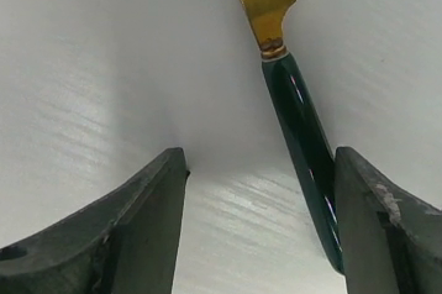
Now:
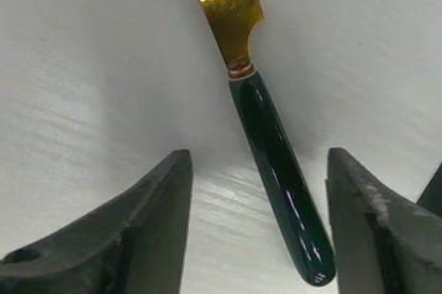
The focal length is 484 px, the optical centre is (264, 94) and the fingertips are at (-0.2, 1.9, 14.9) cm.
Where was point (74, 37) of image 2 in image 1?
[102, 42]
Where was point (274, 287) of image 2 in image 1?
out of view
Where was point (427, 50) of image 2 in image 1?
out of view
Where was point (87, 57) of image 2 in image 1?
[111, 60]
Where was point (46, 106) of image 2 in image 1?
[72, 109]
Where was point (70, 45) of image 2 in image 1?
[98, 49]
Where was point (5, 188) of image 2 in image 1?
[29, 187]
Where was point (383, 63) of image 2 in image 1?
[405, 79]
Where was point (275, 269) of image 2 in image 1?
[289, 283]
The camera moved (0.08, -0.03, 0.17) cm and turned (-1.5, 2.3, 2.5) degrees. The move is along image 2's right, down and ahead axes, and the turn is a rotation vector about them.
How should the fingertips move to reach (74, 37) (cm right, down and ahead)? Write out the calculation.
In image 1: (102, 42)
Lens distortion: small
Corrected for the turn = (102, 42) rotated by (1.5, -2.3, -2.5) degrees = (77, 36)
Parallax in x = 77 − 74 = 3 px, too small to triangulate
Estimated depth ≈ 13.0 cm
Right of the camera = (x − centre x) × depth ÷ focal length = (74 − 264) × 13.0 ÷ 484 = -5.1 cm
Down from the camera = (y − centre y) × depth ÷ focal length = (37 − 94) × 13.0 ÷ 484 = -1.5 cm
From the fingertips = (right, down, depth) − fingertips = (-5.1, -1.5, 13.0) − (-0.2, 1.9, 14.9) = (-4.9, -3.4, -1.9) cm
Between the fingers? no
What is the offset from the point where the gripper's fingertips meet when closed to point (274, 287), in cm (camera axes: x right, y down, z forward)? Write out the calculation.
In image 1: out of view, so can't triangulate
Estimated depth ≈ 17.1 cm
Right of the camera = (x − centre x) × depth ÷ focal length = (274 − 264) × 17.1 ÷ 484 = 0.4 cm
Down from the camera = (y − centre y) × depth ÷ focal length = (287 − 94) × 17.1 ÷ 484 = 6.8 cm
From the fingertips = (right, down, depth) − fingertips = (0.4, 6.8, 17.1) − (-0.2, 1.9, 14.9) = (0.6, 4.9, 2.2) cm
Between the fingers? no
